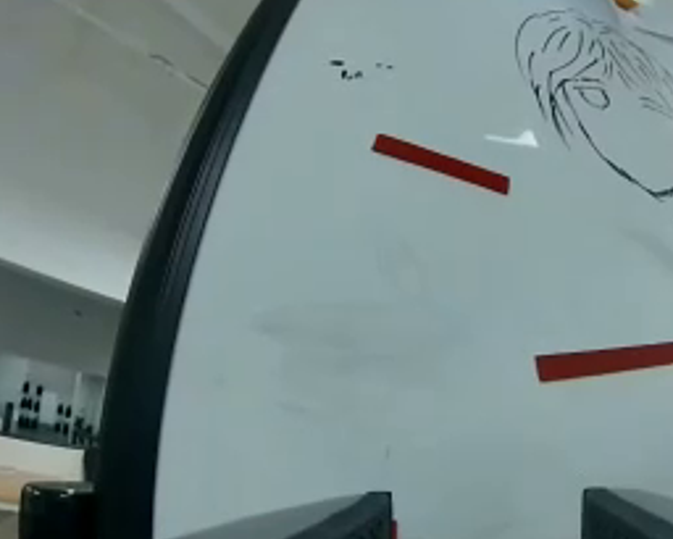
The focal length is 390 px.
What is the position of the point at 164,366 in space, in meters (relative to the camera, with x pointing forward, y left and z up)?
(0.133, 0.057, -0.030)

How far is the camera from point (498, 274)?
147 mm

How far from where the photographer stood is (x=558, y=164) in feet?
0.571

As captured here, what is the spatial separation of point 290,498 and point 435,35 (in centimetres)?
23.9

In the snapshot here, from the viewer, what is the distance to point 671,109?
205mm

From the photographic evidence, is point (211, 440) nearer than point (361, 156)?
Yes

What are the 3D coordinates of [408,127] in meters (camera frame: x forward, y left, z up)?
(0.180, -0.031, 0.066)

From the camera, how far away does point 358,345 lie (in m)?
0.136

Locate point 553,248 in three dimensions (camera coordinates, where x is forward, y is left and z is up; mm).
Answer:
(152, -91, 10)

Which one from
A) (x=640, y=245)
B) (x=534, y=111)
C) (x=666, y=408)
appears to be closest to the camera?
(x=666, y=408)

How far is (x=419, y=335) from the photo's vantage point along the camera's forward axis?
0.137 meters

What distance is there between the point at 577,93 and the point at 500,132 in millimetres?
76

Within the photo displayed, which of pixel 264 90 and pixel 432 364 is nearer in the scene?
pixel 432 364

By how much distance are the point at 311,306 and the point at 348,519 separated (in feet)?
0.249

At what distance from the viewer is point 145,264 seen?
0.147 meters

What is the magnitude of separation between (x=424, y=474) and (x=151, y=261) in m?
0.118

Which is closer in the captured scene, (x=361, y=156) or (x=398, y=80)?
(x=361, y=156)

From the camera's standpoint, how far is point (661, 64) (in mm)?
230

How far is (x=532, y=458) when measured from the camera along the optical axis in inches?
4.57

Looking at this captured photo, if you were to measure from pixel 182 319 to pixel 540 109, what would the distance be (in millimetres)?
198

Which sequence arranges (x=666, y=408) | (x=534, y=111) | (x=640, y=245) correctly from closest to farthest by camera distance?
(x=666, y=408) < (x=640, y=245) < (x=534, y=111)

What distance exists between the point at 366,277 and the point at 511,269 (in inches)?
2.30

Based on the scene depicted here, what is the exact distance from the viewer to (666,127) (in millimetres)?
196
